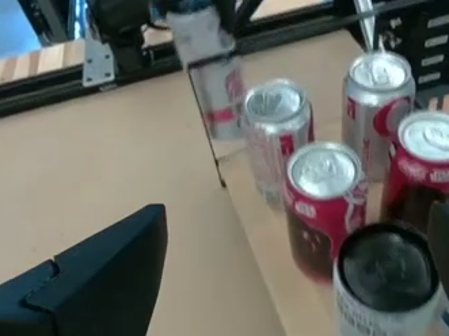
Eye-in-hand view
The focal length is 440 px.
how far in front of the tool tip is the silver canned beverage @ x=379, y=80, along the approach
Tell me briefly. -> 29.0 cm or so.
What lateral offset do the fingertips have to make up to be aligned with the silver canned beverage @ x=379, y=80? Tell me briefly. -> Should be 9.6 cm to the right.
